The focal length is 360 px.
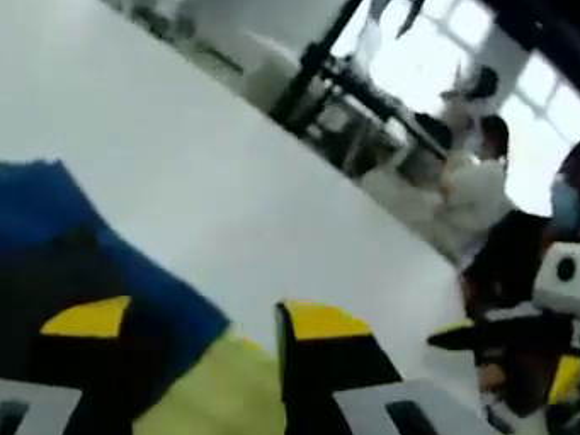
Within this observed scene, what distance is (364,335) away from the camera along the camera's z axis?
0.094 m

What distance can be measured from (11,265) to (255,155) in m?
0.326

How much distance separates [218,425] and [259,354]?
5.5 centimetres

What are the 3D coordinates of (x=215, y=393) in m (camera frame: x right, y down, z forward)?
(-0.030, 0.083, 0.153)

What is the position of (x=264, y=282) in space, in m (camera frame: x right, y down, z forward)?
(-0.016, 0.046, 0.251)

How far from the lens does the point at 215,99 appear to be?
498 millimetres

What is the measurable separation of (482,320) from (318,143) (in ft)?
6.791

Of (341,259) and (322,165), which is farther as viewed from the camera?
(322,165)

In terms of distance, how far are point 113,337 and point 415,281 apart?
40.6 centimetres

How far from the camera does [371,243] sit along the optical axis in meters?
0.432

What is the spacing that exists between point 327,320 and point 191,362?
8.6cm

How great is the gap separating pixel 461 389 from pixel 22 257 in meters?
0.369

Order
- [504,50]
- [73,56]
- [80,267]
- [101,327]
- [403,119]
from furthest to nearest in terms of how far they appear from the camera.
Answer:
[504,50]
[403,119]
[73,56]
[80,267]
[101,327]

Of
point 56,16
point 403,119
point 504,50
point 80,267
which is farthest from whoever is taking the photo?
point 504,50

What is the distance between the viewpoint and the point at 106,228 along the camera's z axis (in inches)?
7.34

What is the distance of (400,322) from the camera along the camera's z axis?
0.329 meters

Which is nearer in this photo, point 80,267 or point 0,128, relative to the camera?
point 80,267

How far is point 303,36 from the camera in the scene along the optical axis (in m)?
3.888

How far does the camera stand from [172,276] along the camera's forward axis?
185 mm

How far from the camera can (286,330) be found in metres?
0.100

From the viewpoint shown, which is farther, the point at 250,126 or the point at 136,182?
the point at 250,126

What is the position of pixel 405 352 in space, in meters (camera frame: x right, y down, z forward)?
(0.106, 0.120, 0.293)

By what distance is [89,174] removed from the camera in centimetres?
21.3
